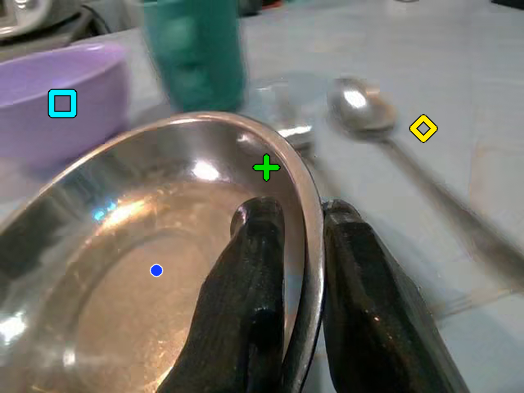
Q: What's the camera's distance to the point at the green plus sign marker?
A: About 13.3 cm from the camera.
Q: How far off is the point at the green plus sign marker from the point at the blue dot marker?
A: approx 6.9 cm
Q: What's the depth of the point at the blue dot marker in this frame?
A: 15.0 cm, roughly.
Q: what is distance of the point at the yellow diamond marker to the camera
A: The point at the yellow diamond marker sits about 22.7 cm away.
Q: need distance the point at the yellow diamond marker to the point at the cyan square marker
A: That's roughly 23.7 cm.
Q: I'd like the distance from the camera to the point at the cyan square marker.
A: It's roughly 21.1 cm from the lens.
